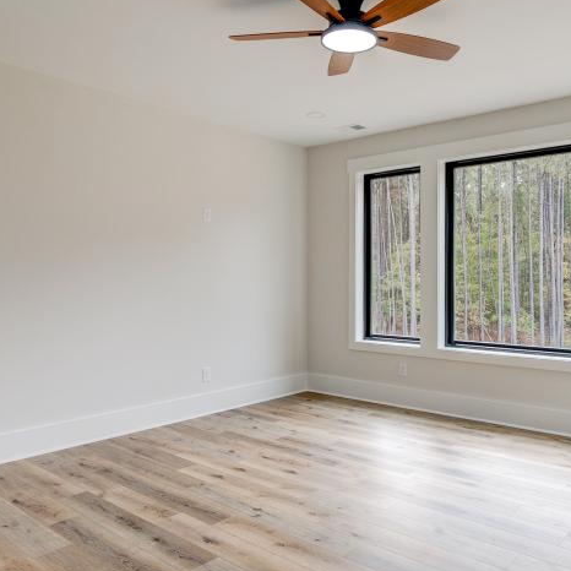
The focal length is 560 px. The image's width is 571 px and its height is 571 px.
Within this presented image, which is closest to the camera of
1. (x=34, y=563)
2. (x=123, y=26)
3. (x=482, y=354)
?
(x=34, y=563)

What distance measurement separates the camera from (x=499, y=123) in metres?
4.46

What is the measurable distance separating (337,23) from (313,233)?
3411mm

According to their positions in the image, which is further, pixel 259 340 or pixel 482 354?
pixel 259 340

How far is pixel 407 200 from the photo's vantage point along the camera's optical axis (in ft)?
17.2

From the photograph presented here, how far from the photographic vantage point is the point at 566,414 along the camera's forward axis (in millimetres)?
4063

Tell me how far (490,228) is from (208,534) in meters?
3.38

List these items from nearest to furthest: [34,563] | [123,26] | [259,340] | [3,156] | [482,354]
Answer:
[34,563] < [123,26] < [3,156] < [482,354] < [259,340]

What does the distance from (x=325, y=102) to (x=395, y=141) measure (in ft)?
3.65

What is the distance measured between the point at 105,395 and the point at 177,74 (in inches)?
93.9

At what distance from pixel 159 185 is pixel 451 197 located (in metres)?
2.54

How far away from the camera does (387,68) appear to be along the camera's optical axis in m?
3.57

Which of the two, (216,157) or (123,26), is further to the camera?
(216,157)

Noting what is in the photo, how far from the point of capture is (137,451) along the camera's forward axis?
12.9ft

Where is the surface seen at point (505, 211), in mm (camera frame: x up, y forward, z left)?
(633, 4597, -1876)

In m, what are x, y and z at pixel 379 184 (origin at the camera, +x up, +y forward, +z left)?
(1.01, 5.48, -0.94)

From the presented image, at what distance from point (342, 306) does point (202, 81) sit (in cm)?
262

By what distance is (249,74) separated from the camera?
375cm

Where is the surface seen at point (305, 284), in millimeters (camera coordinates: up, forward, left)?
(8, 5934, -223)

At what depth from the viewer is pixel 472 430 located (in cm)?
425

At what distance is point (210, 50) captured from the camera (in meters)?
3.40

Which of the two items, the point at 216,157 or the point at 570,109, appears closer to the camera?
the point at 570,109

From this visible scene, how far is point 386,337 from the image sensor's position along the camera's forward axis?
541 centimetres
